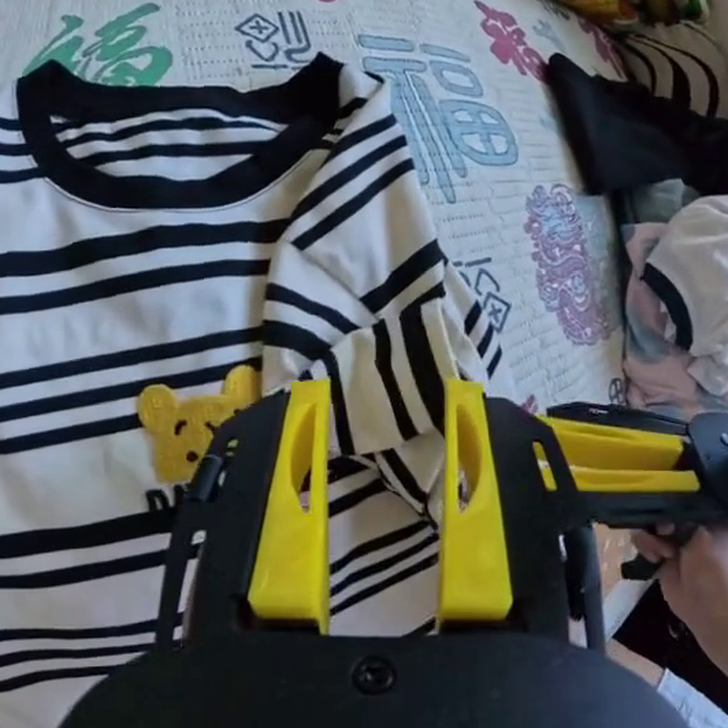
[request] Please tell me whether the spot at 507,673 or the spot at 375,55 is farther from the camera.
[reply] The spot at 375,55.
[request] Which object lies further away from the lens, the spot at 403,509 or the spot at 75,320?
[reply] The spot at 403,509.
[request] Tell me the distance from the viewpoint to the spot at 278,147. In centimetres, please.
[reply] 24.5 cm.
